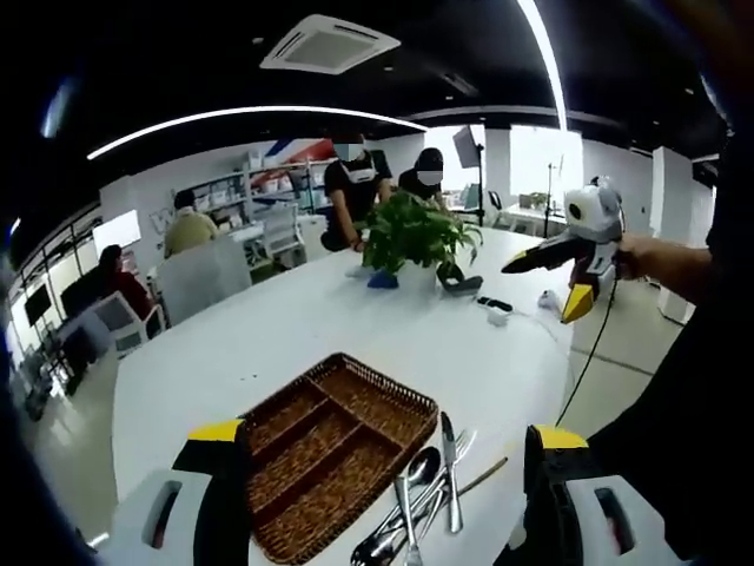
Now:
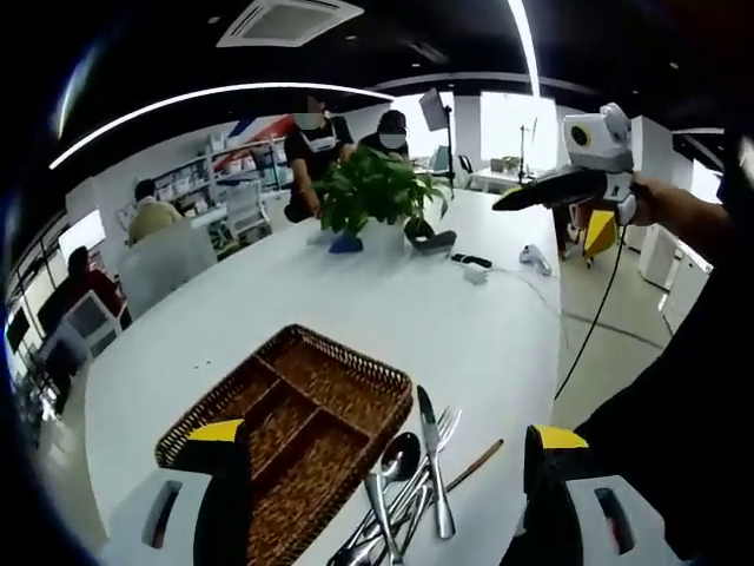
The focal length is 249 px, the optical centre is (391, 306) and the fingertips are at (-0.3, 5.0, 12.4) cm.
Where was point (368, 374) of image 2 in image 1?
[401, 399]
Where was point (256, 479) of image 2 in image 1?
[301, 478]
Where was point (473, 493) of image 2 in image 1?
[479, 497]
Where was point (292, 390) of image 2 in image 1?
[338, 408]
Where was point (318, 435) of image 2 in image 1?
[358, 445]
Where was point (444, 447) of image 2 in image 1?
[460, 460]
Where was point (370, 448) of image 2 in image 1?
[402, 456]
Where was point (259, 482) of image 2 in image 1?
[303, 481]
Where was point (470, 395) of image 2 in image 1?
[484, 420]
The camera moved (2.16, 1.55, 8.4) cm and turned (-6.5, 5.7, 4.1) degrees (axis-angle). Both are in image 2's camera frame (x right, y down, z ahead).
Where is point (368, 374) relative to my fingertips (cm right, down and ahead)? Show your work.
Same point in image 1: (401, 399)
Lens distortion: too large to triangulate
Depth ≈ 37.1 cm
Right of the camera ≈ -3.5 cm
Down from the camera ≈ 10.4 cm
From the fingertips = (right, down, depth) − fingertips = (-3.5, 10.4, 37.1) − (-0.3, 5.0, 12.4) = (-3.2, 5.4, 24.7) cm
Between the fingers? no
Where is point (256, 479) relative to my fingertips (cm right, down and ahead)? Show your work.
Same point in image 1: (301, 478)
Lens distortion: too large to triangulate
Depth ≈ 20.7 cm
Right of the camera ≈ -15.8 cm
Down from the camera ≈ 20.2 cm
From the fingertips = (right, down, depth) − fingertips = (-15.8, 20.2, 20.7) − (-0.3, 5.0, 12.4) = (-15.5, 15.2, 8.3) cm
Between the fingers? no
